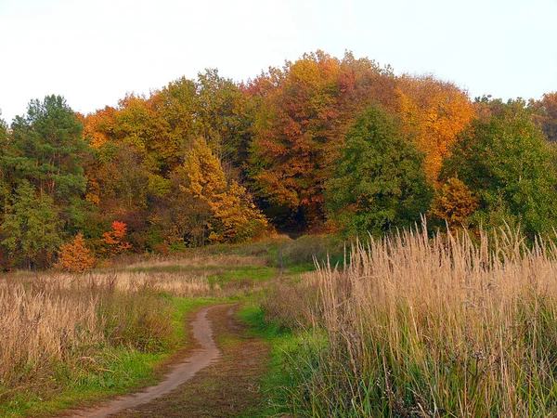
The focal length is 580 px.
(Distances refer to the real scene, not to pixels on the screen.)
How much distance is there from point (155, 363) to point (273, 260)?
113 feet

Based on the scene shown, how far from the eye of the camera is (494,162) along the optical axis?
101ft

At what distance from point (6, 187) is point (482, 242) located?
5720 cm

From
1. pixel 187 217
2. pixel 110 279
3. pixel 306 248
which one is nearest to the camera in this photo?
pixel 110 279

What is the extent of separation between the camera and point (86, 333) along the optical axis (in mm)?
10781

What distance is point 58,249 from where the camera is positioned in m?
54.4

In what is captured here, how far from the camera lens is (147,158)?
213 feet

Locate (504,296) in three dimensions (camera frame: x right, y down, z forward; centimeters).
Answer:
(214, 83, 550)

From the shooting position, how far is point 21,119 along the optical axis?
58.2 meters

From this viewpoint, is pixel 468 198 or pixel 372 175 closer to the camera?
pixel 468 198

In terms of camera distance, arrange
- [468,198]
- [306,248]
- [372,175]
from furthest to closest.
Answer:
1. [306,248]
2. [372,175]
3. [468,198]

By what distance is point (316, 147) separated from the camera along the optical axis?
5556 centimetres

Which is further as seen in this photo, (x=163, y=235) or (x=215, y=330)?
(x=163, y=235)

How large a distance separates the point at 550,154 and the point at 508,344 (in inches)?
1139

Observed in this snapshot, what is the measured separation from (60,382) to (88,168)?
57.2m

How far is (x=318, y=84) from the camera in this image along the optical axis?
57312 millimetres

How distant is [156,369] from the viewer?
11.5 meters

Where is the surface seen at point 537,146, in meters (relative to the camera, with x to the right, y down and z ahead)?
(13.66, -3.31, 30.69)

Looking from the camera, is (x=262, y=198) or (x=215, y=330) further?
(x=262, y=198)

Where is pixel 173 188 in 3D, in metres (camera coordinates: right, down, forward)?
(-11.01, -2.18, 60.69)

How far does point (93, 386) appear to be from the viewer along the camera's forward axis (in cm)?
944

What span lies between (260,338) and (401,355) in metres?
10.1

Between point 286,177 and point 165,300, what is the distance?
3826 cm
